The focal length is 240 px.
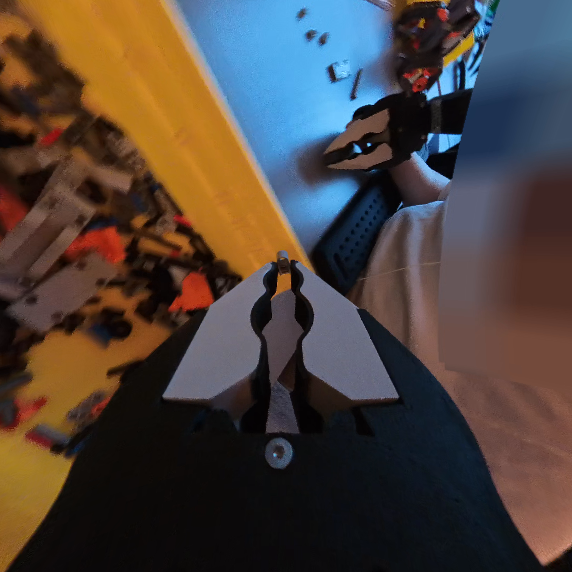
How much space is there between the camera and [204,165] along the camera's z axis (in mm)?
176

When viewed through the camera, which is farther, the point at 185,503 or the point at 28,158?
the point at 28,158

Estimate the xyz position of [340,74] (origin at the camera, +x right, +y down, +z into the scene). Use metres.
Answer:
(0.091, -0.351, 0.398)

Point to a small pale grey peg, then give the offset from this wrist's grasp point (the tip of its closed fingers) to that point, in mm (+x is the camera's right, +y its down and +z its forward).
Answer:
(282, 261), offset (-1, 0, -11)

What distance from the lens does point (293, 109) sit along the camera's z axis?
332 mm

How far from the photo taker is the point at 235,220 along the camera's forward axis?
19.8 centimetres

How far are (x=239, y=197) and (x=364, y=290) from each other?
31.2cm

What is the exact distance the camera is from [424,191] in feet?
1.652

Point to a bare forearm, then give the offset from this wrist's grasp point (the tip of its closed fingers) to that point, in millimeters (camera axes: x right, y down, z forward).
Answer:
[414, 179], offset (267, -205, 344)

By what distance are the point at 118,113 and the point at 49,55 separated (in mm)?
44

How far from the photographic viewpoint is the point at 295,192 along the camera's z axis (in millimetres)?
336

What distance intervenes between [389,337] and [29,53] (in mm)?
269

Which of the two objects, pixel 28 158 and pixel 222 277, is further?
pixel 222 277

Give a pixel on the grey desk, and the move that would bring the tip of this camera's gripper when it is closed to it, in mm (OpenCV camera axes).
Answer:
[278, 77], offset (-9, -256, 158)

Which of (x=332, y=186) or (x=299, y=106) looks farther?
(x=332, y=186)

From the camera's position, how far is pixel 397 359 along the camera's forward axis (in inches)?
2.95

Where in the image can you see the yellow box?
(173, 130)

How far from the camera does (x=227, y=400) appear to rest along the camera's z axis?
6.6 centimetres

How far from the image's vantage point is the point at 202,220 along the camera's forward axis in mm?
217

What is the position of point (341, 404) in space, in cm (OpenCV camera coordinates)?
(1.5, 3.2, 6.4)

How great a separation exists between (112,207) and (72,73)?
0.091 m
